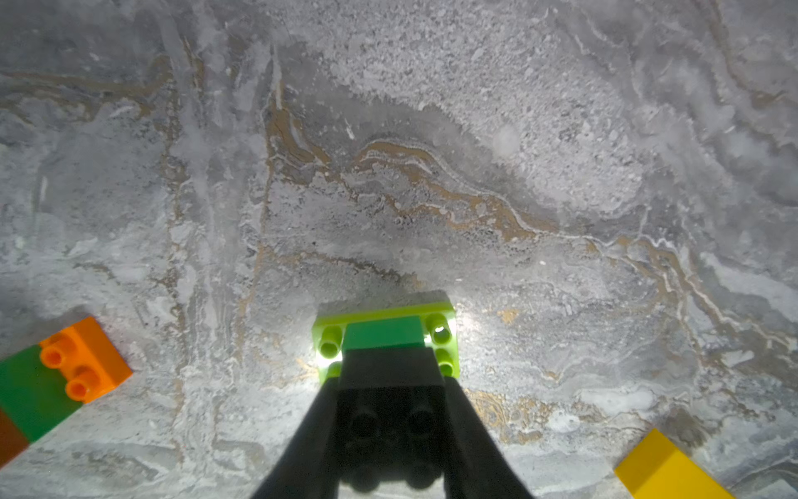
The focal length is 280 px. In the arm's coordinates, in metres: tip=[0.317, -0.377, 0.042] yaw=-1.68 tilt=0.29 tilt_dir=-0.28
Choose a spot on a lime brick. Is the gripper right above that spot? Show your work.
Lime brick: at (441, 333)
Where the gripper would land: (393, 393)
Error right in the image ≈ 0.021 m
Error up in the image ≈ 0.008 m
Image right, in the arm's axes = (cos(yaw), sin(yaw)) = (cos(-1.68), sin(-1.68)) = (-0.109, -0.994)
Image up, in the arm's axes = (-sin(yaw), cos(yaw)) = (0.994, -0.109)
Move = error right × image right + error up × image up = 0.021 × (-0.109, -0.994) + 0.008 × (0.994, -0.109) = (0.006, -0.022) m
Target = tip + move = (0.317, -0.377) + (0.006, -0.022) = (0.323, -0.399) m
Length of the move = √(0.006² + (-0.022)²) = 0.023 m
Lined up (within 0.02 m)? 0.023 ≥ 0.02, so no
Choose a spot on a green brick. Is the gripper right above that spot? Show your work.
Green brick: at (381, 335)
Where the gripper would land: (393, 393)
Error right in the image ≈ -0.005 m
Error up in the image ≈ 0.014 m
Image right, in the arm's axes = (cos(yaw), sin(yaw)) = (cos(-1.68), sin(-1.68)) = (-0.109, -0.994)
Image up, in the arm's axes = (-sin(yaw), cos(yaw)) = (0.994, -0.109)
Move = error right × image right + error up × image up = -0.005 × (-0.109, -0.994) + 0.014 × (0.994, -0.109) = (0.014, 0.003) m
Target = tip + move = (0.317, -0.377) + (0.014, 0.003) = (0.331, -0.374) m
Length of the move = √(0.014² + 0.003²) = 0.014 m
Lined up (within 0.02 m)? 0.014 < 0.02, so yes
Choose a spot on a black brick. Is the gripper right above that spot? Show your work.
Black brick: at (389, 414)
Where the gripper would land: (393, 393)
Error right in the image ≈ -0.003 m
Error up in the image ≈ 0.006 m (measured parallel to the ground, though from here the point appears below the landing spot)
Image right, in the arm's axes = (cos(yaw), sin(yaw)) = (cos(-1.68), sin(-1.68)) = (-0.109, -0.994)
Image up, in the arm's axes = (-sin(yaw), cos(yaw)) = (0.994, -0.109)
Move = error right × image right + error up × image up = -0.003 × (-0.109, -0.994) + 0.006 × (0.994, -0.109) = (0.006, 0.002) m
Target = tip + move = (0.317, -0.377) + (0.006, 0.002) = (0.323, -0.375) m
Length of the move = √(0.006² + 0.002²) = 0.006 m
Lined up (within 0.02 m)? 0.006 < 0.02, so yes
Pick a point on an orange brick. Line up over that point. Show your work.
Orange brick: at (85, 359)
Where the gripper would land: (393, 393)
Error right in the image ≈ -0.128 m
Error up in the image ≈ 0.000 m
Image right, in the arm's axes = (cos(yaw), sin(yaw)) = (cos(-1.68), sin(-1.68)) = (-0.109, -0.994)
Image up, in the arm's axes = (-sin(yaw), cos(yaw)) = (0.994, -0.109)
Move = error right × image right + error up × image up = -0.128 × (-0.109, -0.994) + 0.000 × (0.994, -0.109) = (0.014, 0.127) m
Target = tip + move = (0.317, -0.377) + (0.014, 0.127) = (0.331, -0.250) m
Length of the move = √(0.014² + 0.127²) = 0.128 m
Lined up already (within 0.02 m)? 0.128 ≥ 0.02, so no
